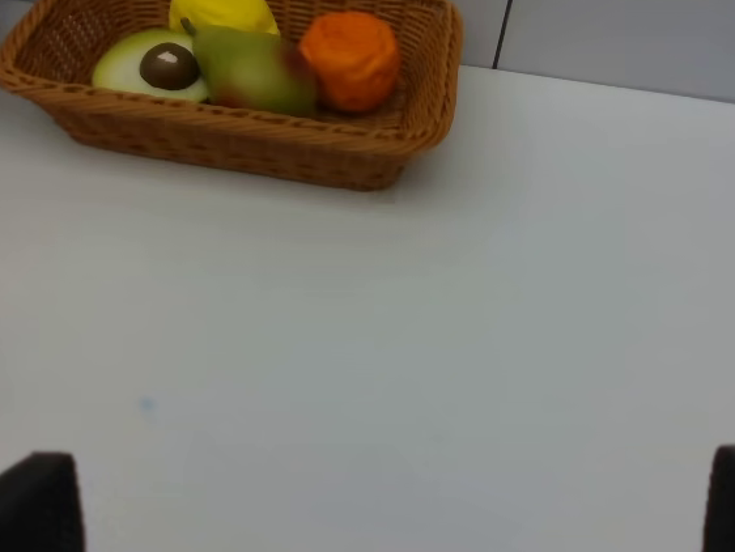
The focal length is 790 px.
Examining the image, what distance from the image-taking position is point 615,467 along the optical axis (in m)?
0.425

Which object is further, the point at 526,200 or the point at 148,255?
the point at 526,200

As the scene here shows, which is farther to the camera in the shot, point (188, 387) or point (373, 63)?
point (373, 63)

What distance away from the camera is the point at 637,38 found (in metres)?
0.636

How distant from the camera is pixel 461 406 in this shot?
17.52 inches

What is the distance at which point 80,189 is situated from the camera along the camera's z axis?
0.540 meters

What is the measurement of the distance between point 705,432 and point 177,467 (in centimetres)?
29.1

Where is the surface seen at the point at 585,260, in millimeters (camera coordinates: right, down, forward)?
(147, -10, 531)

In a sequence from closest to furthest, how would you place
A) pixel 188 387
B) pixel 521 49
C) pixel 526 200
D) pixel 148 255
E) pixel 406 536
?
1. pixel 406 536
2. pixel 188 387
3. pixel 148 255
4. pixel 526 200
5. pixel 521 49

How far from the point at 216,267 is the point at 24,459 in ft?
0.525

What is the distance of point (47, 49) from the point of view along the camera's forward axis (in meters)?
0.547

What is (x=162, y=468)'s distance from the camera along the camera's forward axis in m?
0.407

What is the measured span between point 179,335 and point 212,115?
0.137 meters

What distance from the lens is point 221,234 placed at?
52.2cm

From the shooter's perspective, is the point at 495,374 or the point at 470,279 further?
the point at 470,279

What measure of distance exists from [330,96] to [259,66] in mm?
73

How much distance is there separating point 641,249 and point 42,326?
0.388 metres

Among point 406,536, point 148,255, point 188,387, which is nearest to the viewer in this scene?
point 406,536

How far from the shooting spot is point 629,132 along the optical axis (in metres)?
0.632

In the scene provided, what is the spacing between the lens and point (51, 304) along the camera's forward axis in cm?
47.2

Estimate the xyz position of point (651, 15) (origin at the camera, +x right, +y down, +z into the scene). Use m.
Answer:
(0.221, -0.203, 0.620)

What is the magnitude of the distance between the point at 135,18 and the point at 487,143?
29.4 centimetres

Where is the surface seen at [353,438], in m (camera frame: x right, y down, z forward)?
(-0.007, 0.088, 0.426)
